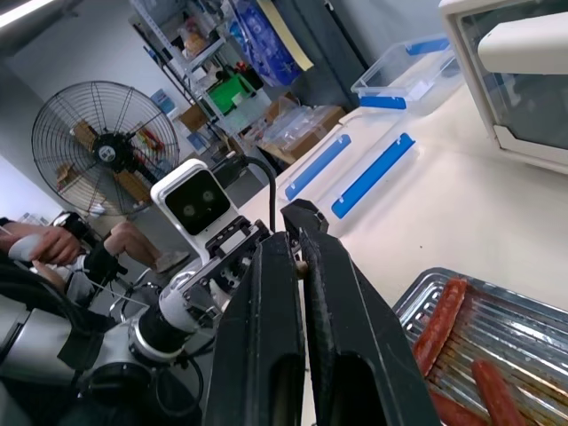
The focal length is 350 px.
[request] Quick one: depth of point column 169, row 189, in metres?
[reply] about 0.254 metres
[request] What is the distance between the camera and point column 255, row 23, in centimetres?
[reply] about 130.3 centimetres
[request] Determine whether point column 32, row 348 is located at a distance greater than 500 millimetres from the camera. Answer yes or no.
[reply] no
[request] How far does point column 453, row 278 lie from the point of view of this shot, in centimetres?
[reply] about 30.4 centimetres
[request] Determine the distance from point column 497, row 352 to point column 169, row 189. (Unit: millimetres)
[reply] about 265 millimetres
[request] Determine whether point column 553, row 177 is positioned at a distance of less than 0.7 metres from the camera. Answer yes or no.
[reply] yes
